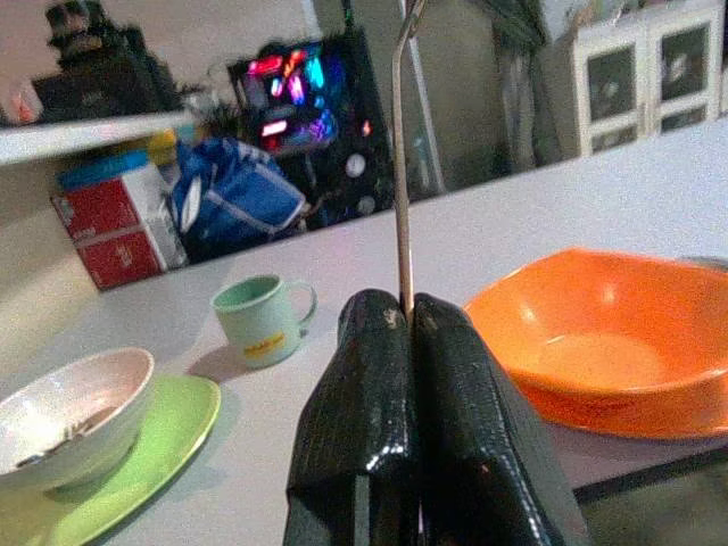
[request] Judge whether the white bowl at (x=68, y=410) lies more than 200 millimeters away from the camera. (yes/no)
[reply] Yes.
[request] Which of these two is further from the camera: the mint mug at (x=259, y=320), the orange bowl at (x=614, y=341)?
[reply] mint mug
[request] How far does the red box at (x=114, y=223) lie from the point of view of this shot in millimetres? Leave out the unit.
[reply] 883
[request] Give me the range from the camera to the green plate at (x=160, y=443). In millimetres, please. Leave out the unit.
[reply] 387
[request] Please verify whether the lens is less than 200 millimeters from the spot at pixel (x=89, y=444). (yes/no)
[reply] No.
[request] depth from camera for the spot at pixel (x=139, y=50)
In millimetres, please. Leave out the unit.
[reply] 1089
[request] Estimate the distance between the camera and the spot at pixel (x=236, y=315). In millimetres, please. Leave out the unit.
[reply] 442
